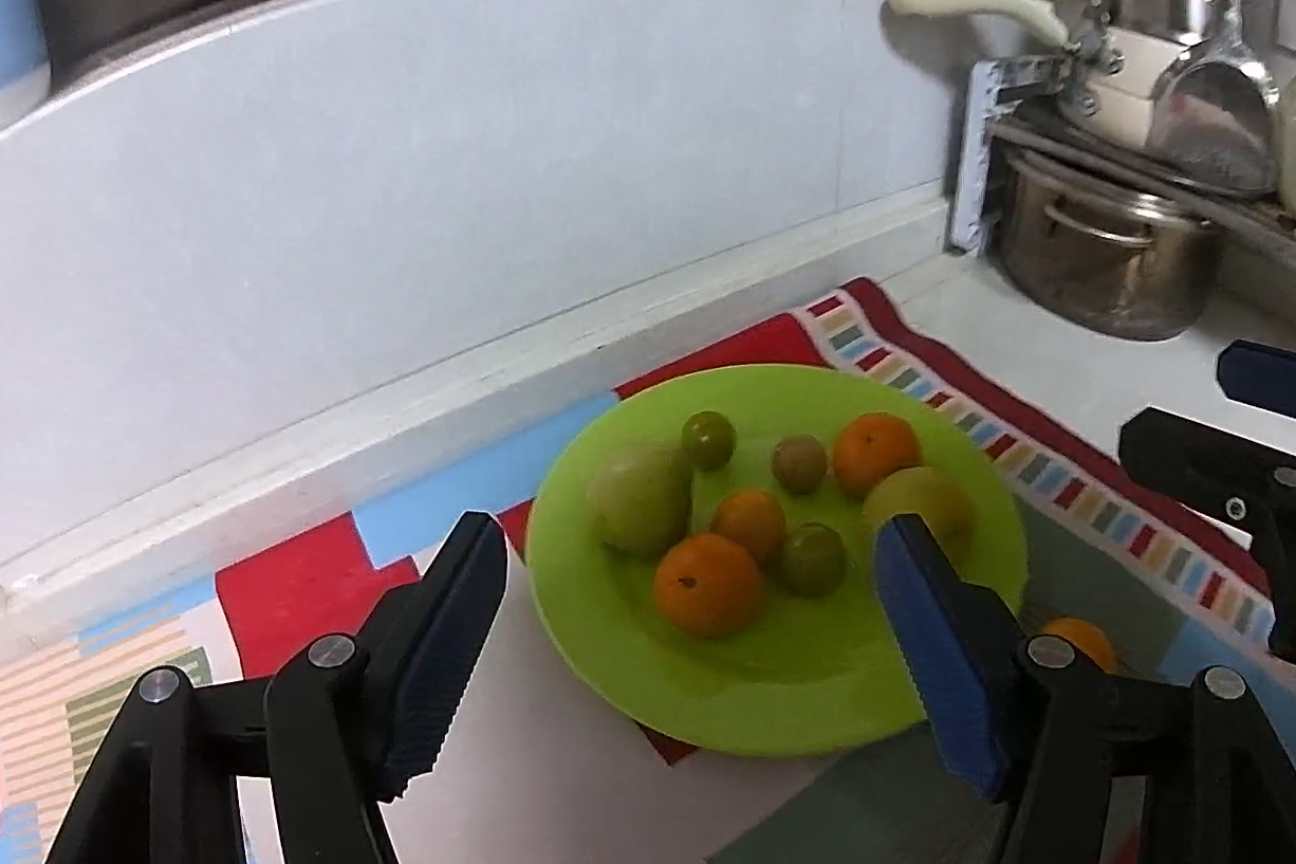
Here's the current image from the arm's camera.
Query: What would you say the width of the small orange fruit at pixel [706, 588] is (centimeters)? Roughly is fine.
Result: 4cm
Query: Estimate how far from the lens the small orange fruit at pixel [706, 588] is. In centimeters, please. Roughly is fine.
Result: 23cm
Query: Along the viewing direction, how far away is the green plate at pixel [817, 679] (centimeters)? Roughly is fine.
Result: 22cm
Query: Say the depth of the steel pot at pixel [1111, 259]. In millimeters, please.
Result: 380mm
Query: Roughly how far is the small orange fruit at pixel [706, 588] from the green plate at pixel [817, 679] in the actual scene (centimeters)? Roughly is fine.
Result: 6cm
